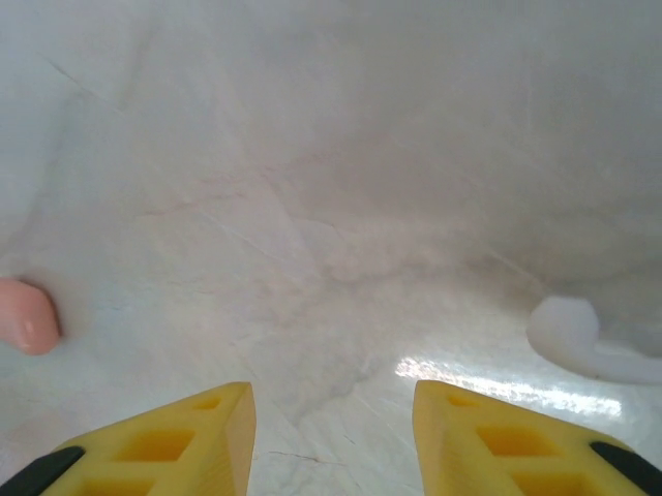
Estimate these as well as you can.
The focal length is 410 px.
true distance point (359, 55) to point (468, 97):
31 mm
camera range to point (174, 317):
186 mm
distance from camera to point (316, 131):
121 mm
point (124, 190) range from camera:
178 mm
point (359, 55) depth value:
108 mm
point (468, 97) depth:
97 mm
